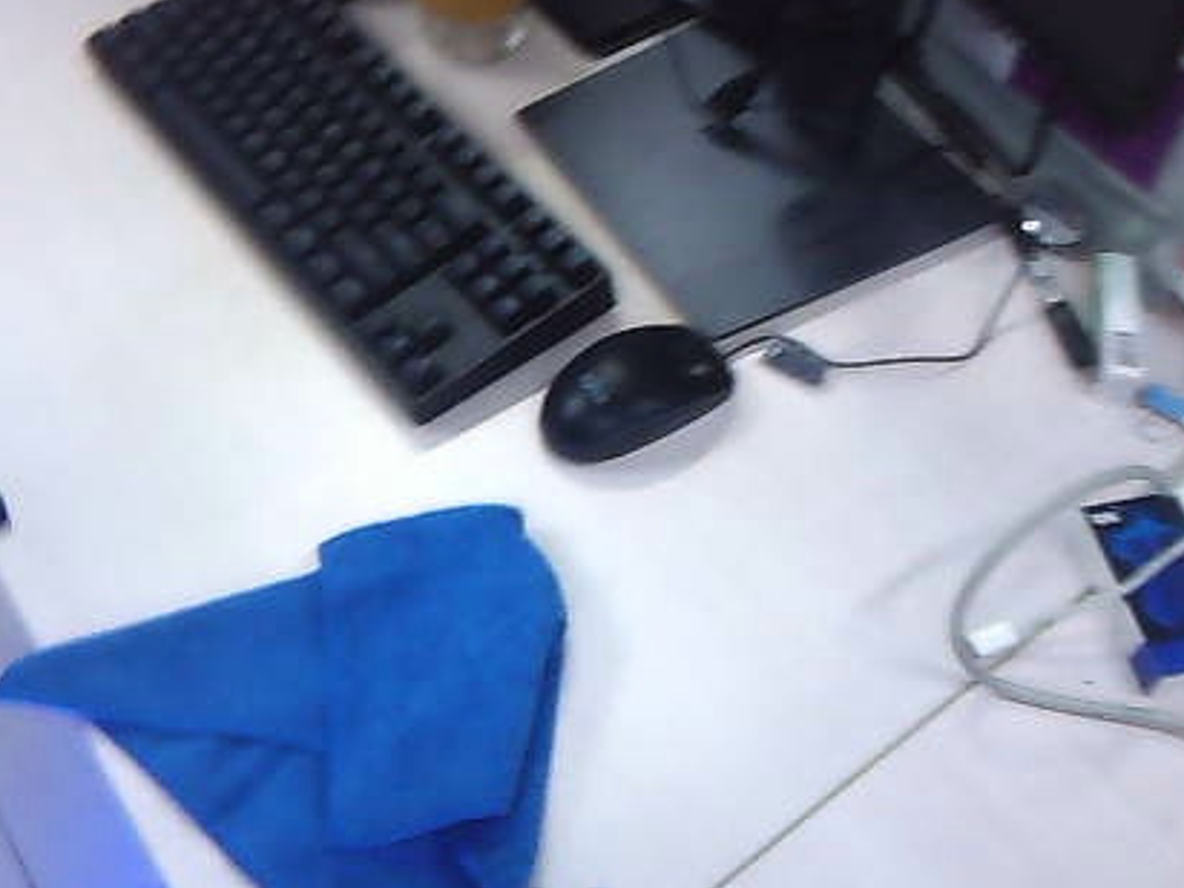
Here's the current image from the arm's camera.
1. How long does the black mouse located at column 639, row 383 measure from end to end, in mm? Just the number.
107
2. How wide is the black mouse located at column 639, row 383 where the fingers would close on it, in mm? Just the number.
61
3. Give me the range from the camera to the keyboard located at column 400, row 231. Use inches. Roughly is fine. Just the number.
29
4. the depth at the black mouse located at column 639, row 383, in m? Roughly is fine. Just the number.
0.69
